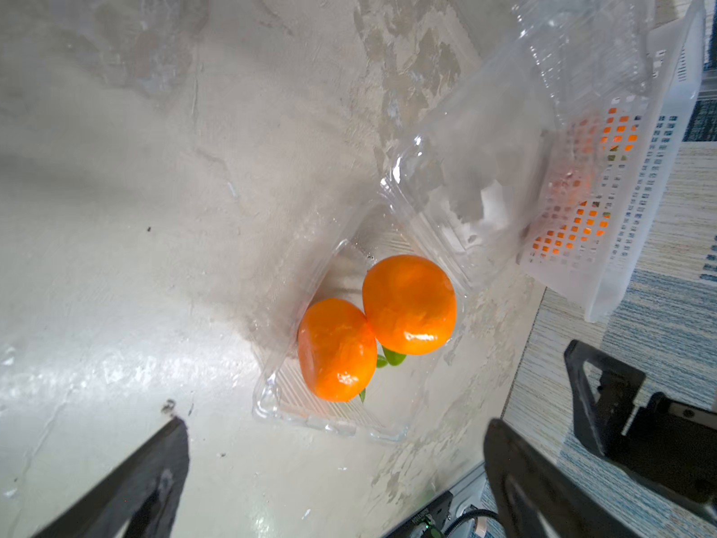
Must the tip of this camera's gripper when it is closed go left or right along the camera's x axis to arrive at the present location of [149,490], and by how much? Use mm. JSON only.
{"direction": "left", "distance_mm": 44}

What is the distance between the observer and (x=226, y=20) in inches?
5.37

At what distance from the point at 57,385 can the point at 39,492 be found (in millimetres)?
56

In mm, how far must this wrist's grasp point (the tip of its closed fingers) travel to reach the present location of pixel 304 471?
226

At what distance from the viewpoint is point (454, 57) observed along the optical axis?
0.25 metres

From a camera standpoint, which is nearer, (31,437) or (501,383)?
(31,437)

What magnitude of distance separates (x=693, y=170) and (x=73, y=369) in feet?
2.73

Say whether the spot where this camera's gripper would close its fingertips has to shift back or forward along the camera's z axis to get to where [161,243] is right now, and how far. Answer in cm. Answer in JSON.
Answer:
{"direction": "forward", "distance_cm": 5.0}

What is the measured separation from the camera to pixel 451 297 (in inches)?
7.69

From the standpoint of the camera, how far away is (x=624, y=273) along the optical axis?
563mm

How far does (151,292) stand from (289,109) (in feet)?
0.40

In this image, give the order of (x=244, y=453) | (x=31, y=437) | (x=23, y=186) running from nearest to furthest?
(x=23, y=186)
(x=31, y=437)
(x=244, y=453)

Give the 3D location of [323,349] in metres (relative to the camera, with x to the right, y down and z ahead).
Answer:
(-0.022, 0.046, 0.183)

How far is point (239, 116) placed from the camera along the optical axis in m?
0.15

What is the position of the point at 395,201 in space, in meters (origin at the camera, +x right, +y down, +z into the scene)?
(0.031, -0.054, 0.258)

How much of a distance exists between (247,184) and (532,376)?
2.380ft

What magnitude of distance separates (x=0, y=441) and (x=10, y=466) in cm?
1.5

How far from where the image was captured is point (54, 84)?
10.5 centimetres

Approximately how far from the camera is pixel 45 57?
10.1 centimetres

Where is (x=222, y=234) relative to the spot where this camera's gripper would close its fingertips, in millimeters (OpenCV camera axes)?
(-72, -66, 70)

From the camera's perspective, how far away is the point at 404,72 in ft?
0.72

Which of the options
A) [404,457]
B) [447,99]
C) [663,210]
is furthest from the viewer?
[663,210]

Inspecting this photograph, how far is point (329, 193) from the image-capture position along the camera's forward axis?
0.21 m

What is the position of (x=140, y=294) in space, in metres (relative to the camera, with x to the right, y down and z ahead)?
(-0.112, 0.012, 0.147)

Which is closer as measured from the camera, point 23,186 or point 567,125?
point 23,186

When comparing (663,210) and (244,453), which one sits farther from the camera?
(663,210)

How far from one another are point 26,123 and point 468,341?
0.46 metres
